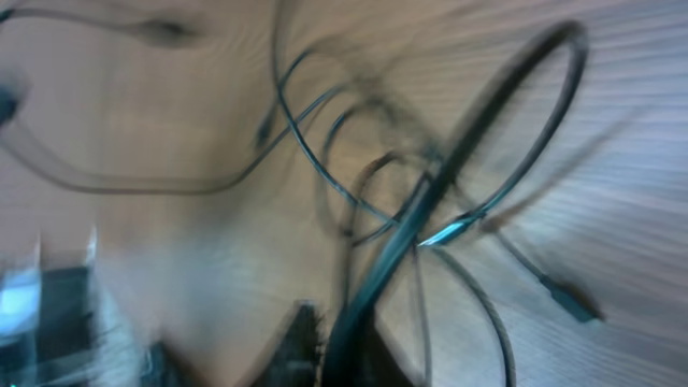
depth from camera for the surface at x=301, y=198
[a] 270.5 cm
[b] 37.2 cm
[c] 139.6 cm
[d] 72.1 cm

b

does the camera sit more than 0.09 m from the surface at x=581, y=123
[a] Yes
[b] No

a

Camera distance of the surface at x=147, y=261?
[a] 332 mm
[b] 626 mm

b

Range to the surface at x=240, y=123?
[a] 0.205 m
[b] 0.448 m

b

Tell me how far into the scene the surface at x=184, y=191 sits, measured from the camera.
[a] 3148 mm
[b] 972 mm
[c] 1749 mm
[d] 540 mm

d

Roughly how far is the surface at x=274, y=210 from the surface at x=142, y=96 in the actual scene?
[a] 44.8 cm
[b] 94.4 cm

a

